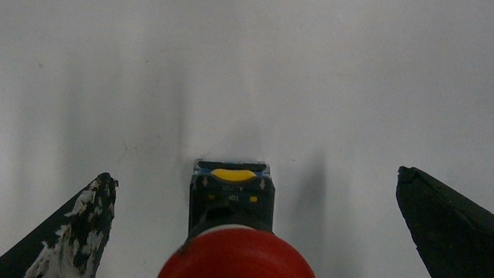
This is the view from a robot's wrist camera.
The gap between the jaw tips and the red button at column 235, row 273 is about 33 mm.
